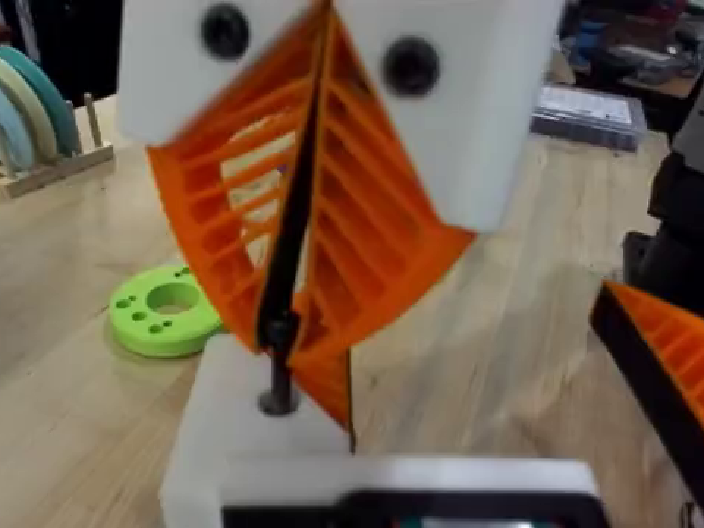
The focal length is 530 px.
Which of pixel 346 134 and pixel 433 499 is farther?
pixel 346 134

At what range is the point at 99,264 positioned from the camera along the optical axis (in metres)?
0.448

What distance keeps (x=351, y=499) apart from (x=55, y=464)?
273 millimetres

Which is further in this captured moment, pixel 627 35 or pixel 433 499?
pixel 627 35

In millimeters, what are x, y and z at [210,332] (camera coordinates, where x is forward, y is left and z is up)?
(373, 99, -48)

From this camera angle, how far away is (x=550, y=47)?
0.369 ft

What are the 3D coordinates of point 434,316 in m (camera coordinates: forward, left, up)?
(0.439, -0.068, -0.043)

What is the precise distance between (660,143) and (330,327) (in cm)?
85.3

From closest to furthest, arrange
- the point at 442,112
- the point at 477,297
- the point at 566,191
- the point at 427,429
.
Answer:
the point at 442,112 → the point at 427,429 → the point at 477,297 → the point at 566,191

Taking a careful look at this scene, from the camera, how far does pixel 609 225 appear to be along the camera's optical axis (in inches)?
23.50

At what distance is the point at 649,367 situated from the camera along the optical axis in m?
0.167

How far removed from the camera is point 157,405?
33.9cm

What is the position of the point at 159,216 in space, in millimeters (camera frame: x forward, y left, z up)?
(519, 188, 46)

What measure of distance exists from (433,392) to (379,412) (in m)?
0.044

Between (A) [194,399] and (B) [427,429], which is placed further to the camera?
(B) [427,429]

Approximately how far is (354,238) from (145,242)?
15.21 inches

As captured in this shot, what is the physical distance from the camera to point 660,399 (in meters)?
0.160

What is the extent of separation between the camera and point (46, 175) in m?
0.542

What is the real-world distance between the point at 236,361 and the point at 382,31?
0.287 ft

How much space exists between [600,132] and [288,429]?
0.795m

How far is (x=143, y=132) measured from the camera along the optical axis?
14.3cm

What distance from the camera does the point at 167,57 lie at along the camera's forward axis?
0.133 meters

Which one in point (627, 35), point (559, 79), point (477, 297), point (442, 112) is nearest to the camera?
point (442, 112)
